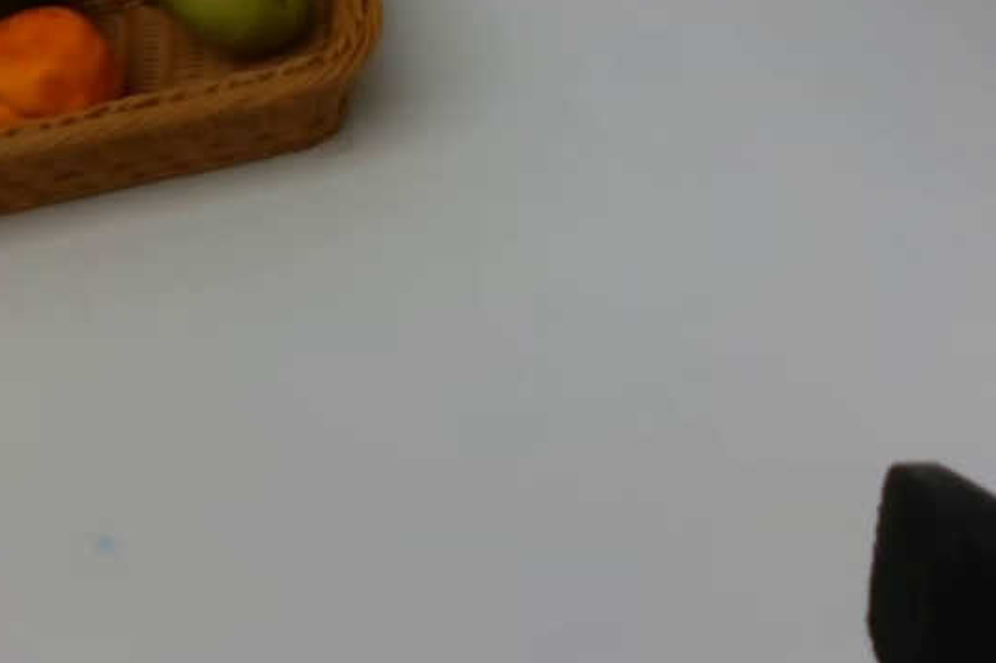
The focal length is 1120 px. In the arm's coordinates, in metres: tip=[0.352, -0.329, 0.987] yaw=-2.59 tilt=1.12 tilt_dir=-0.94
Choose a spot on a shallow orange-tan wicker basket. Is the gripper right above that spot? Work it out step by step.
Shallow orange-tan wicker basket: pixel (154, 131)
Where the gripper would land: below the picture
Error right in the picture ~ -0.148 m
Error up in the picture ~ 0.312 m
Picture right, in the arm's axes = (cos(yaw), sin(yaw)) = (cos(-2.59), sin(-2.59)) = (-0.852, -0.524)
Picture up, in the arm's axes = (-sin(yaw), cos(yaw)) = (0.524, -0.852)
Move = error right * picture right + error up * picture up = -0.148 * (-0.852, -0.524) + 0.312 * (0.524, -0.852) = (0.290, -0.188) m
Goal = tip + move = (0.352, -0.329) + (0.290, -0.188) = (0.642, -0.517) m
Distance to move = sqrt(0.290**2 + (-0.188)**2) = 0.346 m
Lined up (within 0.02 m)? 0.346 >= 0.02, so no
